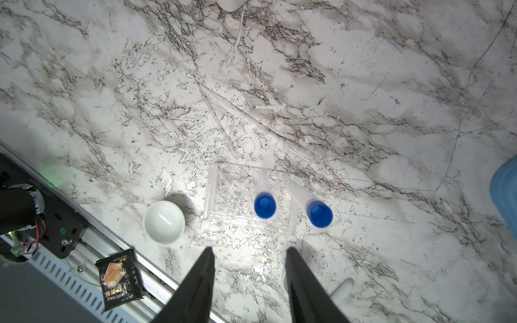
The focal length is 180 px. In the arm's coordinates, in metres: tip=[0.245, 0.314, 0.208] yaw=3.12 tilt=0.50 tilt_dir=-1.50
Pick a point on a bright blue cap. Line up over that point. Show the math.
Bright blue cap: pixel (264, 201)
Spot straight below the gripper: (255, 192)
Error right in the picture ≈ 0.010 m
Error up in the picture ≈ 0.021 m, after correcting for the viewing angle (in raw pixels, the point is below the landing spot)
Picture right, in the arm's axes = (cos(yaw), sin(yaw)) = (cos(3.12), sin(3.12)) = (-1.000, 0.022)
Picture up, in the arm's axes = (-sin(yaw), cos(yaw)) = (-0.022, -1.000)
Move = error right × picture right + error up × picture up = 0.010 × (-1.000, 0.022) + 0.021 × (-0.022, -1.000) = (-0.010, -0.021) m
New position = tip + move = (0.245, 0.314) + (-0.010, -0.021) = (0.235, 0.293) m
Distance to move = √((-0.010)² + (-0.021)²) = 0.023 m
Lined up to begin with (within 0.02 m)? 0.023 ≥ 0.02, so no
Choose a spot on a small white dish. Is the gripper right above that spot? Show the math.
Small white dish: pixel (164, 219)
Spot straight below the gripper: (255, 192)
Error right in the picture ≈ -0.143 m
Error up in the picture ≈ -0.039 m
Picture right, in the arm's axes = (cos(yaw), sin(yaw)) = (cos(3.12), sin(3.12)) = (-1.000, 0.022)
Picture up, in the arm's axes = (-sin(yaw), cos(yaw)) = (-0.022, -1.000)
Move = error right × picture right + error up × picture up = -0.143 × (-1.000, 0.022) + (-0.039) × (-0.022, -1.000) = (0.144, 0.036) m
New position = tip + move = (0.245, 0.314) + (0.144, 0.036) = (0.389, 0.350) m
Distance to move = √(0.144² + 0.036²) = 0.148 m
Lined up (within 0.02 m)? 0.148 ≥ 0.02, so no
